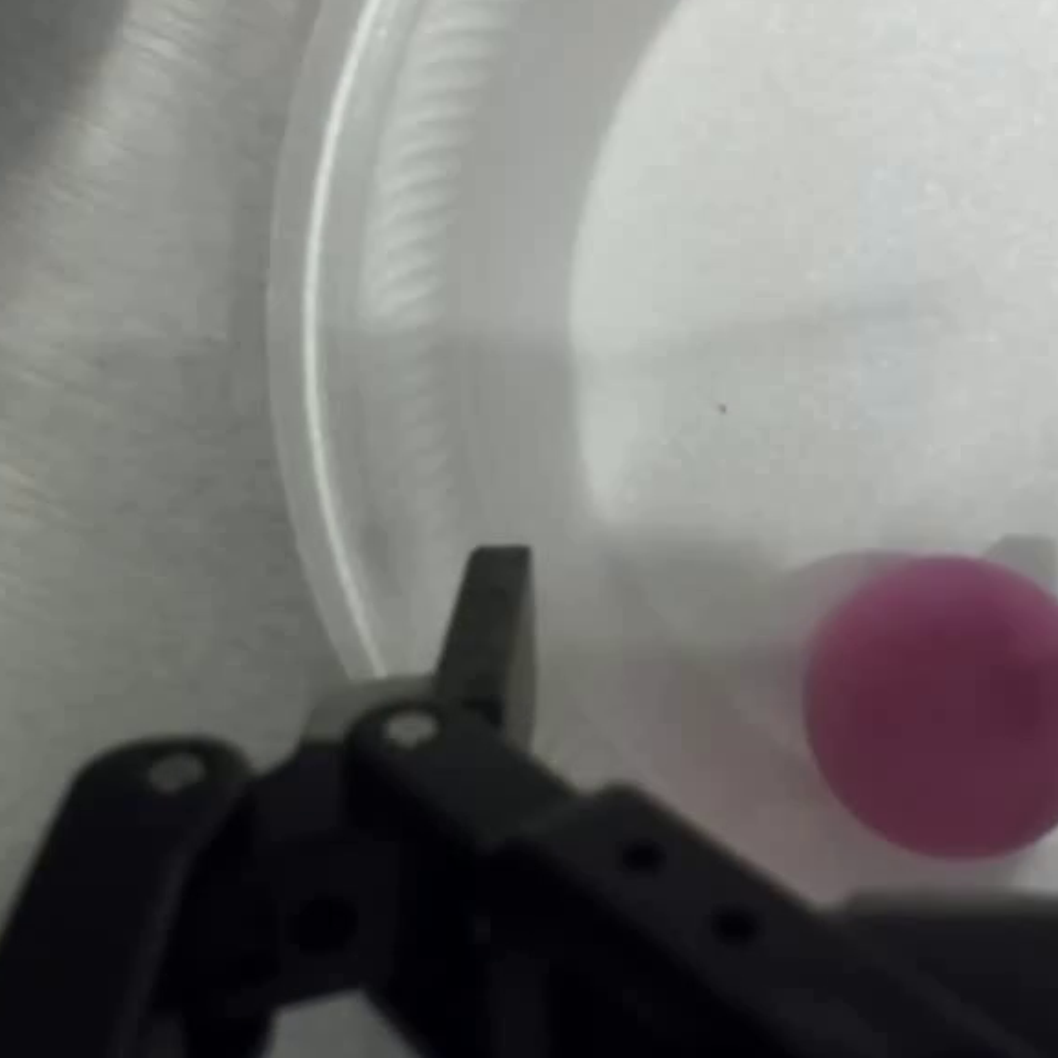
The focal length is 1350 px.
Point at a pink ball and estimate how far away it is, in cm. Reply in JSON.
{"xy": [956, 711], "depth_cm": 19.0}
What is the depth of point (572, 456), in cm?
19.7
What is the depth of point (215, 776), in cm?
10.8
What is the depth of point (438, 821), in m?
0.103
